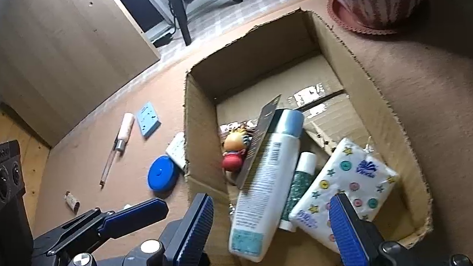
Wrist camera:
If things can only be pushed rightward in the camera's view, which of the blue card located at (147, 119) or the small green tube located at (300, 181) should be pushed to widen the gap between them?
the small green tube
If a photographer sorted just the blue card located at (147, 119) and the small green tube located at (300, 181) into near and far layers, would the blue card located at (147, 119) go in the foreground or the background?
the background
